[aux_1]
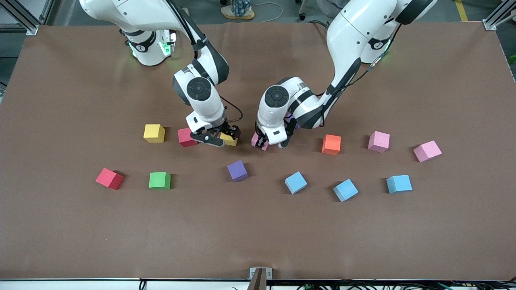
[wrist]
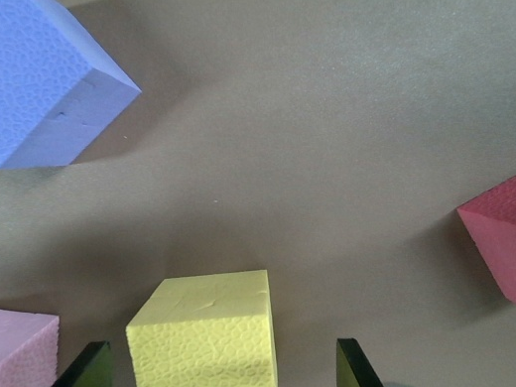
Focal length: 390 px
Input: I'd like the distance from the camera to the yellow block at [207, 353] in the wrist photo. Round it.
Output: roughly 16 cm
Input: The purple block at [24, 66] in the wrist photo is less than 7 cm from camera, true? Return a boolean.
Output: false
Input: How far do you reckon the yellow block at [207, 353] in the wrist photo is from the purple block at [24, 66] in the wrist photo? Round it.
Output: roughly 14 cm
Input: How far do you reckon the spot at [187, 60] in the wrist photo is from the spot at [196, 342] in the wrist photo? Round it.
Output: roughly 14 cm
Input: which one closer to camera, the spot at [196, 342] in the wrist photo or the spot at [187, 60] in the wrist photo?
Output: the spot at [196, 342] in the wrist photo
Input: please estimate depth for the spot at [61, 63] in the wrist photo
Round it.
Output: roughly 15 cm
